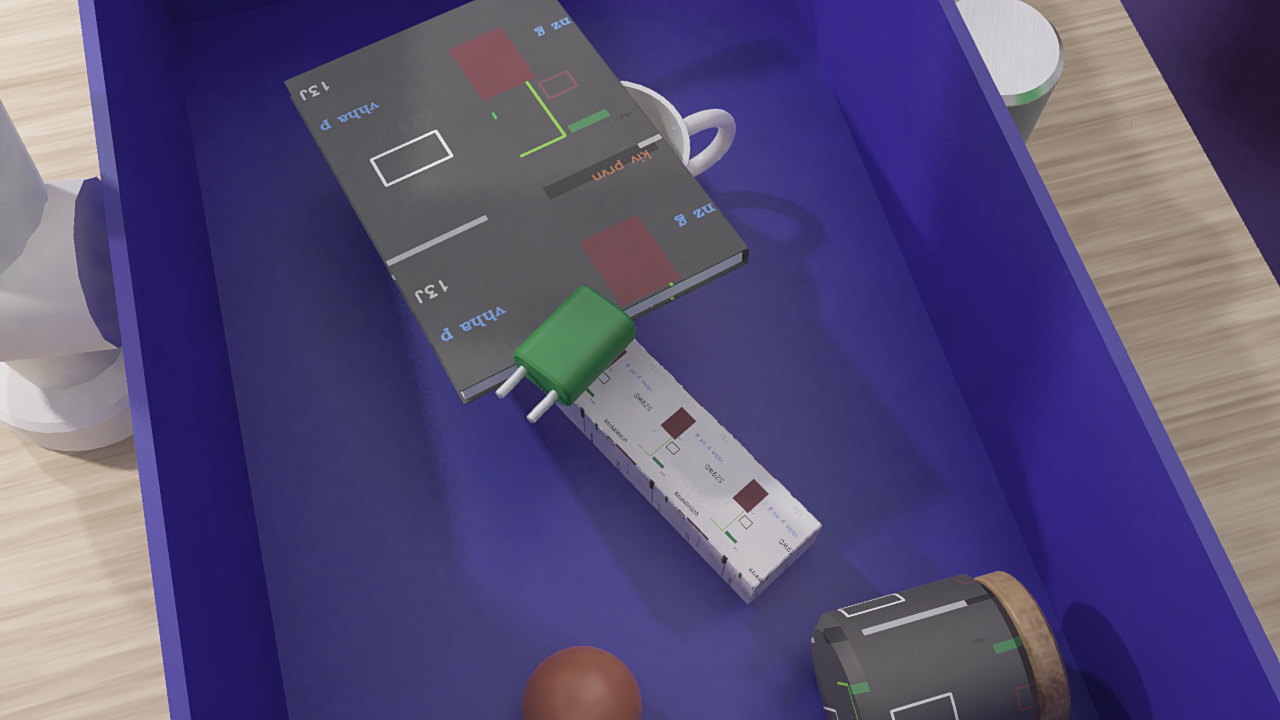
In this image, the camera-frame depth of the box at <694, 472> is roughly 63.8 cm.
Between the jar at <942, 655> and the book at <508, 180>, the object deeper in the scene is the book.
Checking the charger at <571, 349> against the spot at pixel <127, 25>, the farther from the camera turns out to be the spot at pixel <127, 25>.
